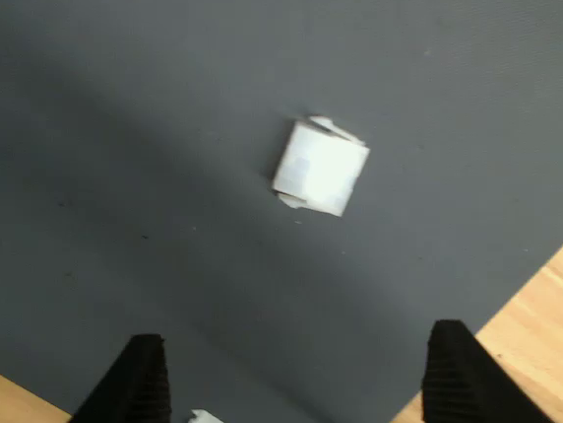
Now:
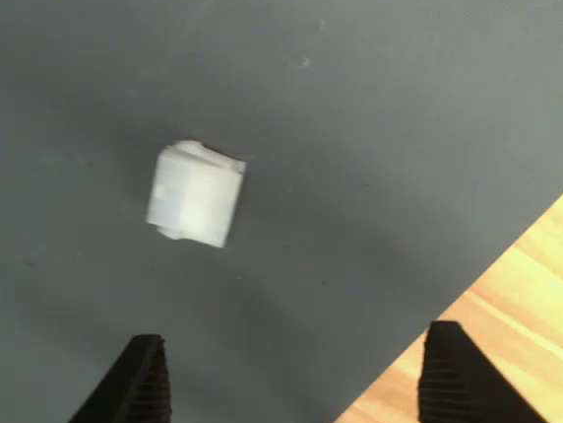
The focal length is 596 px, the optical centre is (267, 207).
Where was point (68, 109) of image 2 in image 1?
[208, 84]
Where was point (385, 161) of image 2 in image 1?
[488, 143]
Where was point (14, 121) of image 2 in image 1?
[154, 93]
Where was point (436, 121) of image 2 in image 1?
[535, 109]
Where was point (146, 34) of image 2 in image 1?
[292, 17]
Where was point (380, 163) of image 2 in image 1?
[483, 144]
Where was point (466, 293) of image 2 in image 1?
[542, 270]
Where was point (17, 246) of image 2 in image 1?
[134, 216]
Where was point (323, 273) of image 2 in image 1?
[420, 247]
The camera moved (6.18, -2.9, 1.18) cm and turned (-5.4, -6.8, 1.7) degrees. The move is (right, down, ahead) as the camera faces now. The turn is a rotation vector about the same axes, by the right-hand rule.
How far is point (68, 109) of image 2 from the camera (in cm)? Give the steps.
Match in image 1: (208, 84)
Lens distortion: small
Corrected for the turn = (208, 84) rotated by (5.4, 6.8, -1.7) degrees = (274, 26)
Parallax in x = 274 - 68 = 206 px
Pixels from centre = 274 - 267 = 7 px
Depth = (focal length × move right - pixels from centre × move ahead) / parallax = (596 × 6.18 - 7 × 1.18) / 206 = (3683.28 - 8.26) / 206 = 3675.02 / 206 = 17.8 cm
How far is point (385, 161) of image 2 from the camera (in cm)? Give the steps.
Match in image 1: (488, 143)
Lens distortion: small
Corrected for the turn = (488, 143) rotated by (5.4, 6.8, -1.7) degrees = (574, 72)
Parallax in x = 574 - 385 = 189 px
Pixels from centre = 574 - 267 = 307 px
Depth = (focal length × move right - pixels from centre × move ahead) / parallax = (596 × 6.18 - 307 × 1.18) / 189 = (3683.28 - 362.26) / 189 = 3321.02 / 189 = 17.6 cm
